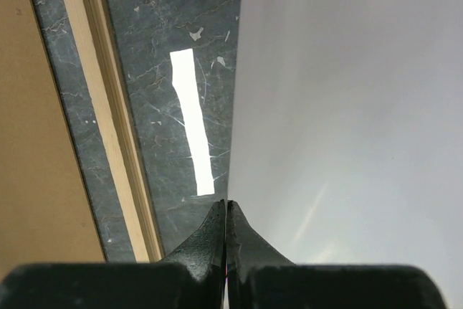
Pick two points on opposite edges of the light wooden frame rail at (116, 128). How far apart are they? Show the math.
Real size ≈ 2.6 cm
Edges: (101, 133), (132, 124)
Apparent size = √((132 - 101)² + (133 - 124)²) = 32 px
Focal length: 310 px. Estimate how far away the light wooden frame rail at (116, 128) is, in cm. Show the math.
Depth = focal length · real size / apparent size = 310 · 2.6 / 32 = 25.2 cm
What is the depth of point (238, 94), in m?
0.235
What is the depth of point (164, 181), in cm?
28.2
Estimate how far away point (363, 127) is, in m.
0.228
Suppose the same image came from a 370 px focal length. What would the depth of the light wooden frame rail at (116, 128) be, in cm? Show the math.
Depth = focal length · real size / apparent size = 370 · 2.6 / 32 = 30.1 cm
